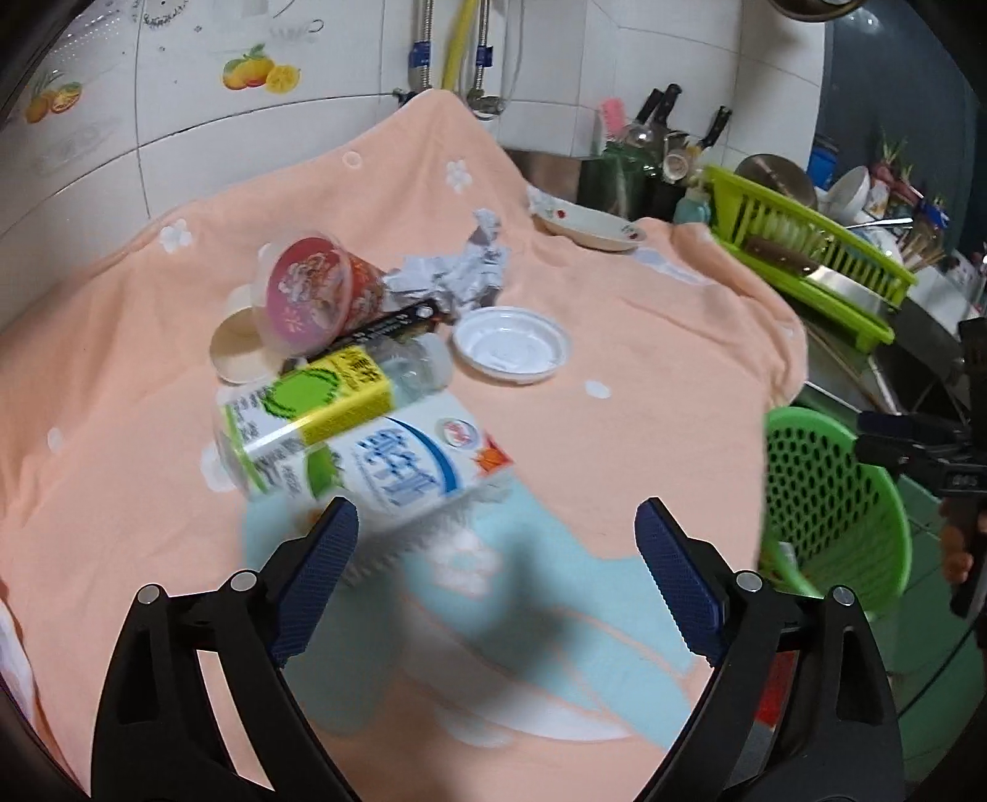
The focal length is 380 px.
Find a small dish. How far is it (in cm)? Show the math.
Pixel: (509, 343)
Opposite edges: (459, 322), (561, 365)
Size in pixels = √((561 − 459)² + (365 − 322)²) = 111 px
Real size ≈ 8.9 cm
Depth = focal length × real size ÷ size in pixels = 380 × 8.9 ÷ 111 = 30.5 cm
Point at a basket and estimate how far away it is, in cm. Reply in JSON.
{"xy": [748, 210], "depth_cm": 43.0}
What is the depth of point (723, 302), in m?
0.407
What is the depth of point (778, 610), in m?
0.054
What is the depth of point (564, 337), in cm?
31.4
